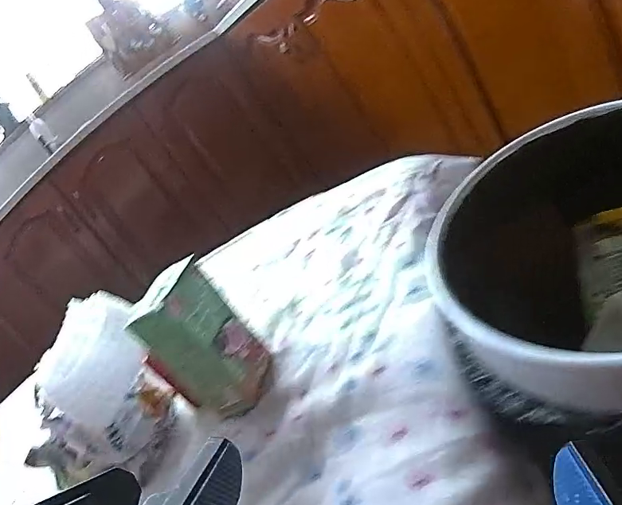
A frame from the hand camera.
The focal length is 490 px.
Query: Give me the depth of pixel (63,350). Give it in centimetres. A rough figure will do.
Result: 28 centimetres.
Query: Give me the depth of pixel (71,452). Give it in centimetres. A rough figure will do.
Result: 31 centimetres.
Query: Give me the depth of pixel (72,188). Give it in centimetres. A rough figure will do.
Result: 144 centimetres.
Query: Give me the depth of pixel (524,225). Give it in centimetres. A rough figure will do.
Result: 28 centimetres.
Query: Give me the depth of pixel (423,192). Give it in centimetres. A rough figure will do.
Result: 37 centimetres.
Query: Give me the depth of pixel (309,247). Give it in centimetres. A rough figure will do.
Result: 39 centimetres.
